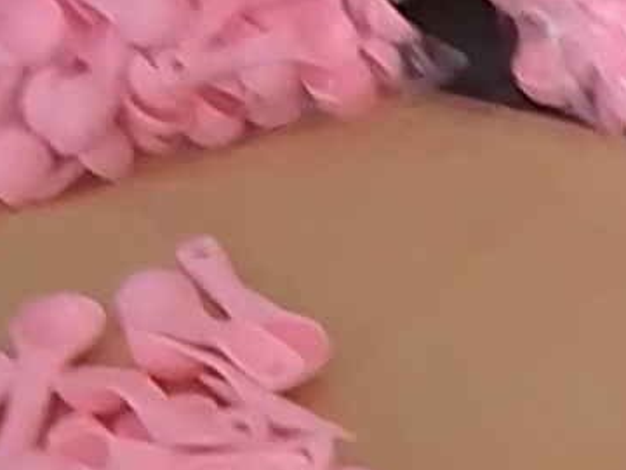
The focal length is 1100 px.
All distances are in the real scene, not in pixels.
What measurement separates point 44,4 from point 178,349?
0.21m

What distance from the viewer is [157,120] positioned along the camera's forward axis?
55.1 centimetres

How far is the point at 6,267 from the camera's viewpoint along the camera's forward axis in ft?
1.73

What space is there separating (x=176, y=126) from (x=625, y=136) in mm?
226

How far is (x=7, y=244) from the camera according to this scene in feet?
1.74

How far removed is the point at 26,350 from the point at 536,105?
0.31 m

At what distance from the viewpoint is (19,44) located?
1.772ft

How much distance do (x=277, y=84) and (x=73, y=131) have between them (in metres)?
0.11

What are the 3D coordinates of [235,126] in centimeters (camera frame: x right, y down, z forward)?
(-4.2, -5.7, 58.5)

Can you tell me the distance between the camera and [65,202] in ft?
1.79

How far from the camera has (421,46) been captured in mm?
591

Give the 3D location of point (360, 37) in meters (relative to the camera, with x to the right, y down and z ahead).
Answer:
(0.025, -0.105, 0.598)

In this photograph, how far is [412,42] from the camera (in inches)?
23.40

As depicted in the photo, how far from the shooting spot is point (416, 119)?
58.5 centimetres

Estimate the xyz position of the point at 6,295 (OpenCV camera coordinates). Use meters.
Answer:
(-0.148, 0.029, 0.522)

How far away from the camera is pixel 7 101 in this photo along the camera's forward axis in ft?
1.73
